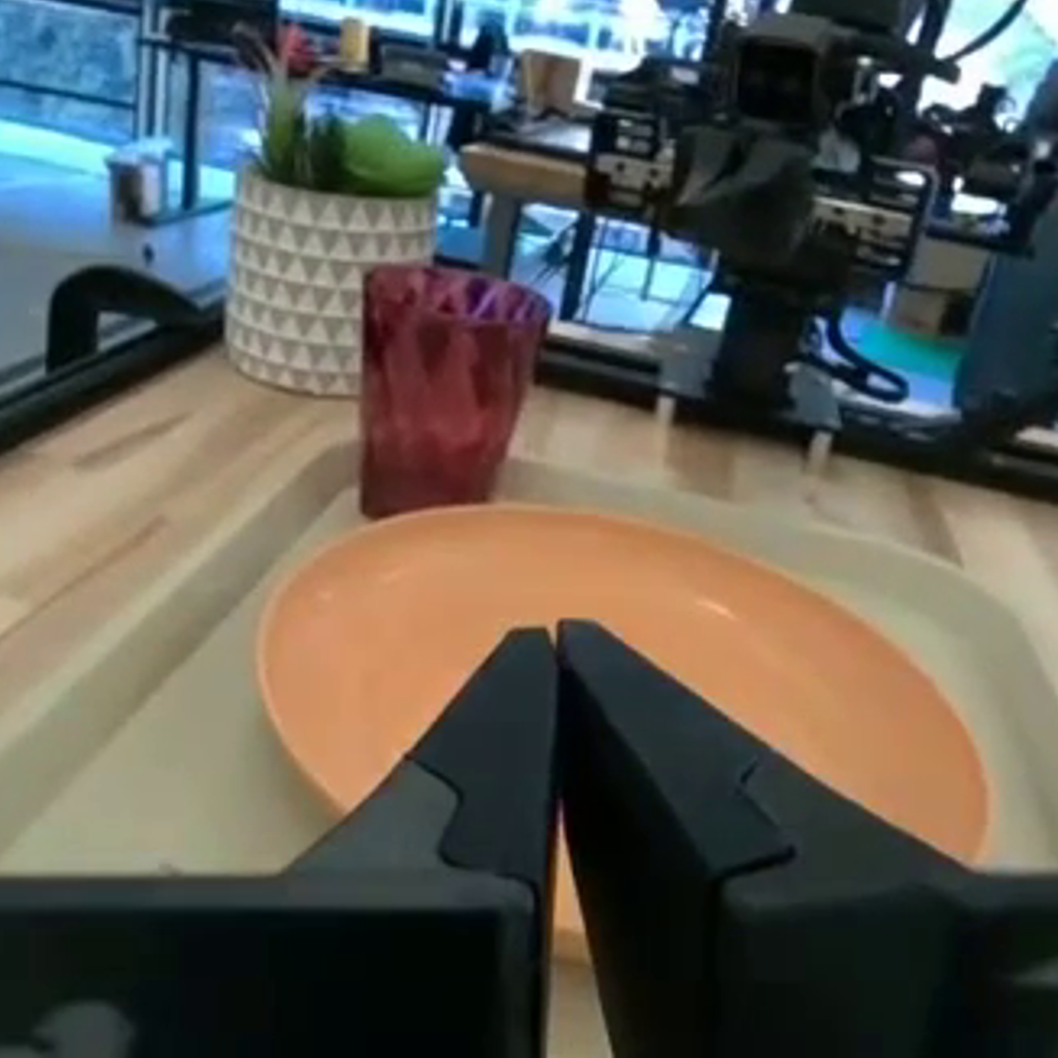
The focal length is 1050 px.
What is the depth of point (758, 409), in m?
0.72
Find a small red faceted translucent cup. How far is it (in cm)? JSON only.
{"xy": [454, 325], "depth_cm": 46.5}
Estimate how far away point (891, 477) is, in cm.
69.2
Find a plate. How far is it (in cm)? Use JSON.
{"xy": [389, 616], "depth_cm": 40.2}
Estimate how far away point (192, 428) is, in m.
0.58
